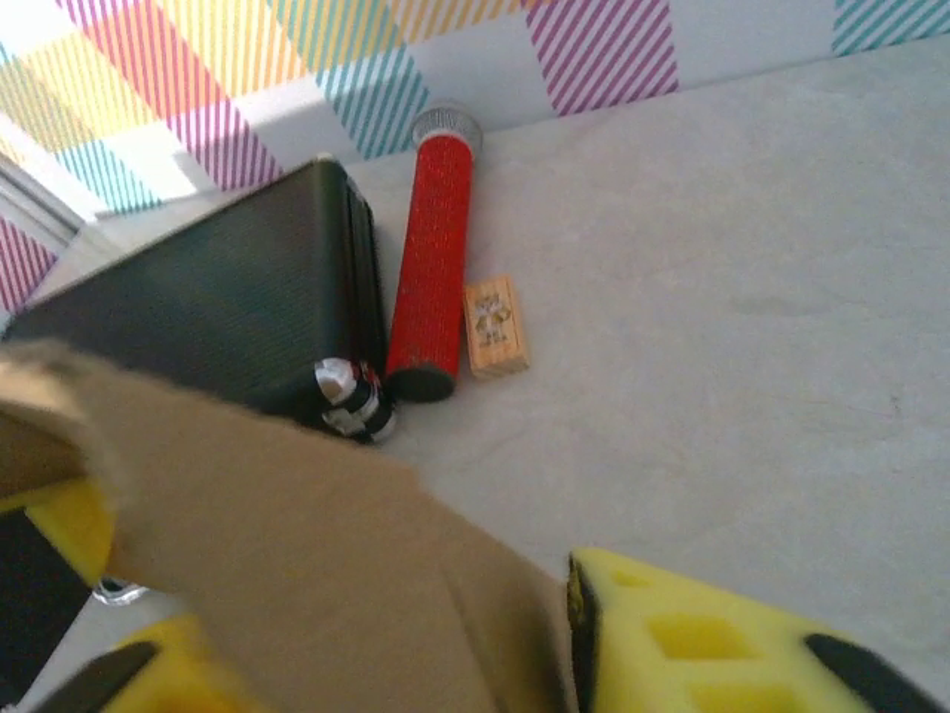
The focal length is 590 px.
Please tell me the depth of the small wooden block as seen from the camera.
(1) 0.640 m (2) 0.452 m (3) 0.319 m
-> 3
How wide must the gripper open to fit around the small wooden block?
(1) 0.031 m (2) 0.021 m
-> 1
